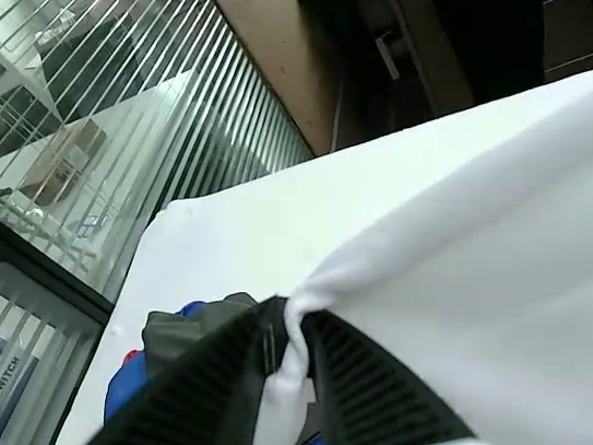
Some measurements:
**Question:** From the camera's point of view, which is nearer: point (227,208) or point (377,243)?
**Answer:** Point (377,243)

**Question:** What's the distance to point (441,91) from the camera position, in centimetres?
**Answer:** 140.8 centimetres

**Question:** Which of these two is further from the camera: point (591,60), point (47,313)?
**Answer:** Point (591,60)

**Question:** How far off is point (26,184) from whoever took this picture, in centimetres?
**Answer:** 64.6 centimetres

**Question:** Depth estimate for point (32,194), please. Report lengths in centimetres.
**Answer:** 64.9 centimetres

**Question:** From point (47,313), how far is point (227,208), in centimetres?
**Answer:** 25.0 centimetres

